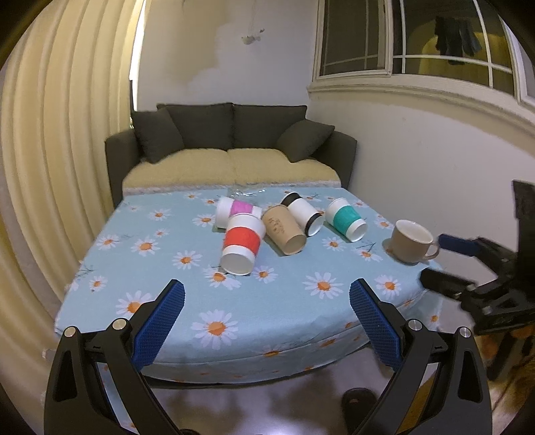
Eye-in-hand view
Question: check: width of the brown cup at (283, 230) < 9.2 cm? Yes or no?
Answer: yes

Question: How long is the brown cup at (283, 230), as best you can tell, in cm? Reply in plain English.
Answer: About 10.2 cm, I think.

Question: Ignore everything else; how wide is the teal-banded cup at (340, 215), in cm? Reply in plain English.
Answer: Best guess: 6.3 cm.

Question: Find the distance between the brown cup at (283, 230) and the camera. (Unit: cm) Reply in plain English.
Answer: I'd estimate 37.8 cm.

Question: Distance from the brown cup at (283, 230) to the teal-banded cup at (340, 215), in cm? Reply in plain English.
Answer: I'd say 15.7 cm.

